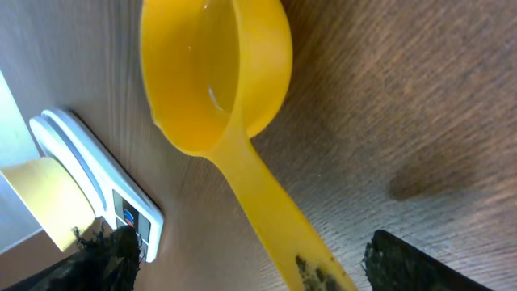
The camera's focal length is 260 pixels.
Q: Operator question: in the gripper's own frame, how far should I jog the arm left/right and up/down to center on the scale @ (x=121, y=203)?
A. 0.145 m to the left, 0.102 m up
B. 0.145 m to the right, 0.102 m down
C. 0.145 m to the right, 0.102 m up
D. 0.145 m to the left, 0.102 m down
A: D
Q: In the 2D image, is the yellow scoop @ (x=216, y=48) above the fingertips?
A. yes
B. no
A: A
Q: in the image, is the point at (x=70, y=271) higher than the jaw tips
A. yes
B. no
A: B
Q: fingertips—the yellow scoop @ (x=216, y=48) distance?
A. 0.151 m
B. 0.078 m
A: B
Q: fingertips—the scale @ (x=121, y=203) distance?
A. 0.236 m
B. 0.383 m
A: A
